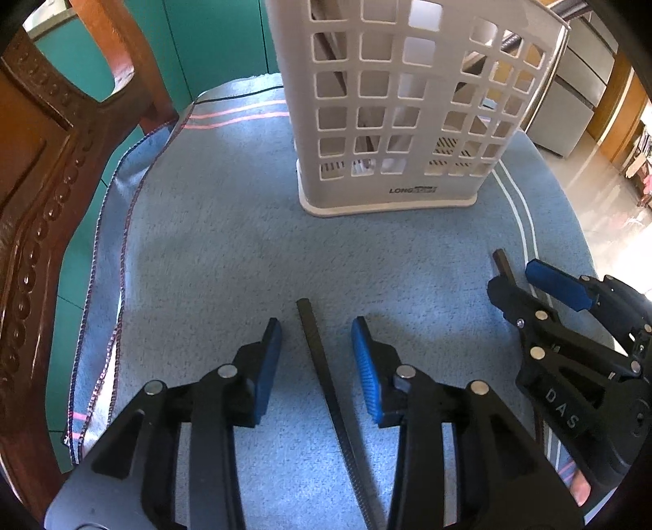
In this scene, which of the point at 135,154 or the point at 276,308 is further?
the point at 135,154

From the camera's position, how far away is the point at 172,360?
4.45 inches

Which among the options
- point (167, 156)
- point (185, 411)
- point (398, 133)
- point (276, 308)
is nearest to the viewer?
point (185, 411)

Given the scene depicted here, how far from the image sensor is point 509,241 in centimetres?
14.0

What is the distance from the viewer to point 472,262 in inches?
5.39

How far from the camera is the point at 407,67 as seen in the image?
0.235 feet

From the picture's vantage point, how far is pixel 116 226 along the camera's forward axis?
0.495 ft

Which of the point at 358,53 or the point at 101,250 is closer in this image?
the point at 358,53

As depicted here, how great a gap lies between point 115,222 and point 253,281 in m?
0.133

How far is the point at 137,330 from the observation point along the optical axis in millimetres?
115

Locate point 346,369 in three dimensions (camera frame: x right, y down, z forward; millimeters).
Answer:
(15, 53, 118)

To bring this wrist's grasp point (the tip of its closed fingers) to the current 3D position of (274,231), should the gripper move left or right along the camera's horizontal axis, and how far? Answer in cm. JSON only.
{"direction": "left", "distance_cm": 2.5}

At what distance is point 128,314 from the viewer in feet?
0.386

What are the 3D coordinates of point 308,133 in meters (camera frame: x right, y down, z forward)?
(-0.003, -0.060, 0.105)

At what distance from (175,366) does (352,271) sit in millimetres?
112

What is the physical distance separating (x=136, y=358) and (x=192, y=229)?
0.088m

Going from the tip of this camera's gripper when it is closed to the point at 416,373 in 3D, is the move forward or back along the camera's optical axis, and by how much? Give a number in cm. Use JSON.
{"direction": "back", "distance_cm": 5.3}

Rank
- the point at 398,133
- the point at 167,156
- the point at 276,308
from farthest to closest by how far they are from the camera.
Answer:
the point at 167,156
the point at 276,308
the point at 398,133

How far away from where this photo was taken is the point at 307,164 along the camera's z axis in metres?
0.124

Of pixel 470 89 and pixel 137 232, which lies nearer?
pixel 470 89

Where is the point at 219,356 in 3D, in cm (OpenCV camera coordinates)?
(-5.0, 4.9, 11.8)

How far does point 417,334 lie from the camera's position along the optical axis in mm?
122

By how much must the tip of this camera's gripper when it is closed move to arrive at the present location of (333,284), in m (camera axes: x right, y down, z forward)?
(0.010, -0.023, 0.007)

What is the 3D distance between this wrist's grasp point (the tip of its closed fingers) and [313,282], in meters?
0.026

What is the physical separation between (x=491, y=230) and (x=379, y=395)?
0.144 m

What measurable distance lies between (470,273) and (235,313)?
14.1cm

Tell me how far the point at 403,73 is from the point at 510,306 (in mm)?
123
